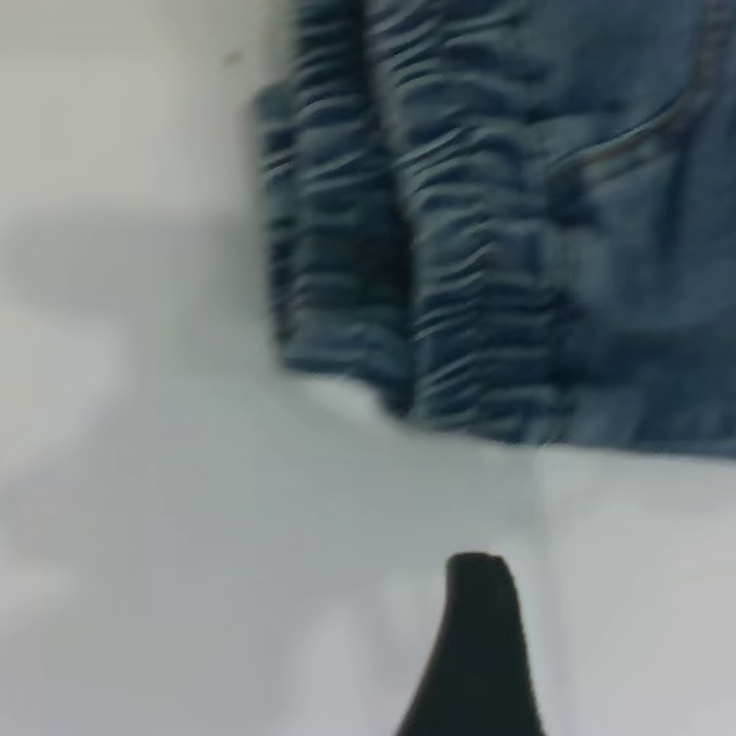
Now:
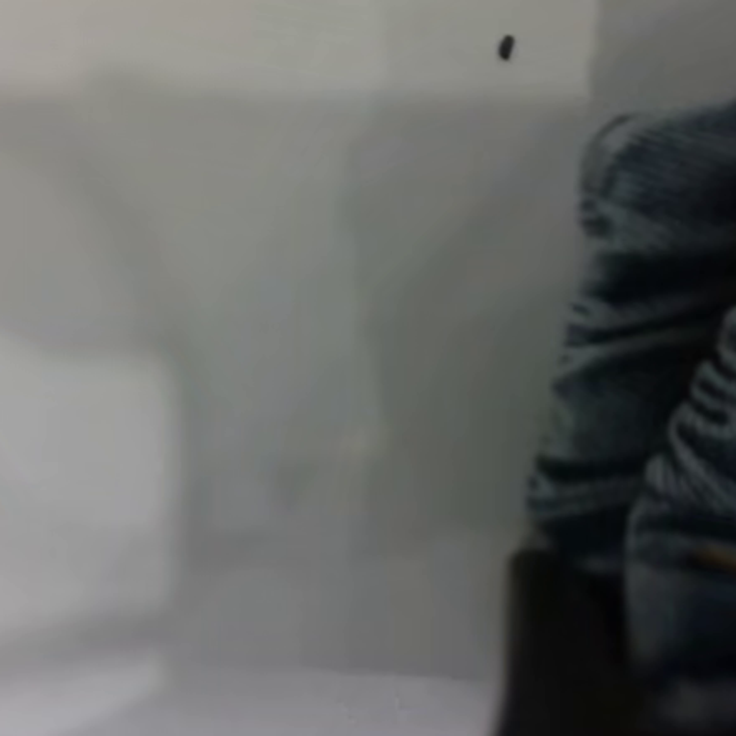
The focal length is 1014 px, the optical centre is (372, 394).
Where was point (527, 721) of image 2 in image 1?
on the gripper
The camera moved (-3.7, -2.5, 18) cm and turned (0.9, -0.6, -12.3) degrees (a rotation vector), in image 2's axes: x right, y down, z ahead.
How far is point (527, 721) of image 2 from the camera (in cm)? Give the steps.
Match in image 1: it moves with the camera, so can't triangulate
Depth ≈ 8.9 cm
